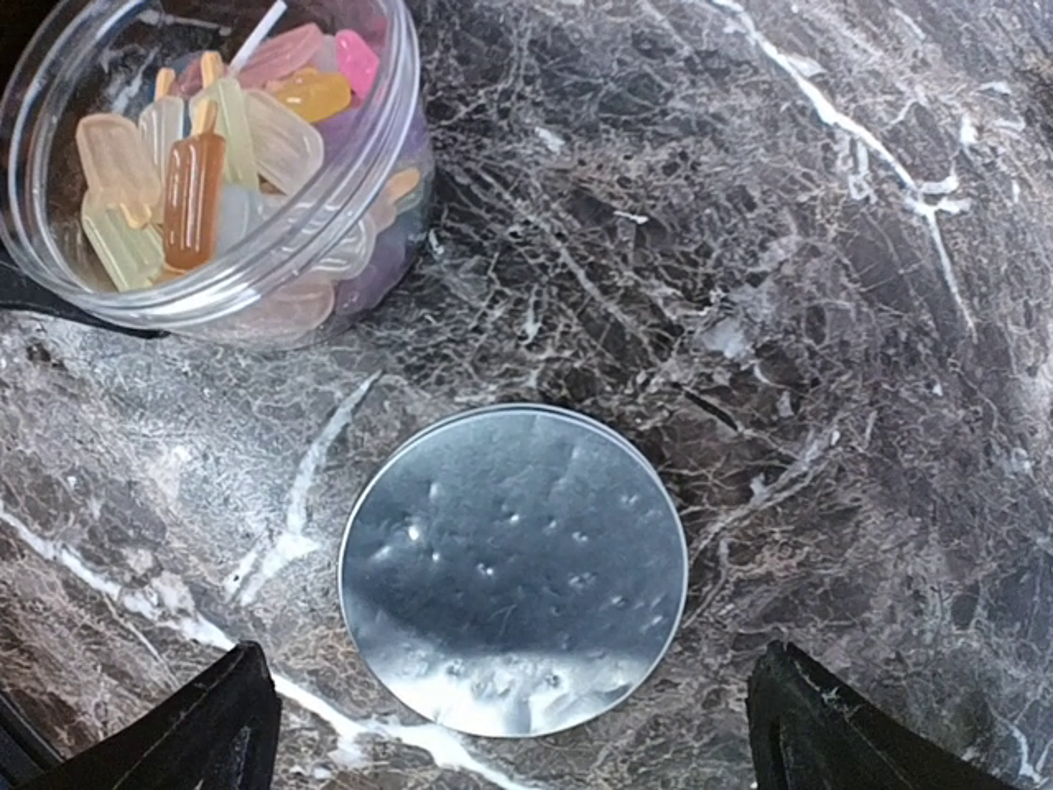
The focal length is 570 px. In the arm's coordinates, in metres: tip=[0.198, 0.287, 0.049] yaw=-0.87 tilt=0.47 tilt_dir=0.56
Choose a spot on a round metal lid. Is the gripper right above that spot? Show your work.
Round metal lid: at (514, 558)
Where the gripper would land: (504, 624)
Error right in the picture ≈ 0.002 m
Error up in the picture ≈ 0.017 m
Picture right, in the arm's axes = (cos(yaw), sin(yaw)) = (cos(-0.87), sin(-0.87)) = (0.645, -0.764)
Picture up, in the arm's axes = (-sin(yaw), cos(yaw)) = (0.764, 0.645)
Move = error right * picture right + error up * picture up = 0.002 * (0.645, -0.764) + 0.017 * (0.764, 0.645) = (0.014, 0.009) m
Goal = tip + move = (0.198, 0.287) + (0.014, 0.009) = (0.212, 0.296) m
Length of the move = sqrt(0.014^2 + 0.009^2) = 0.017 m
Lined up (within 0.02 m)? 0.017 < 0.02, so yes
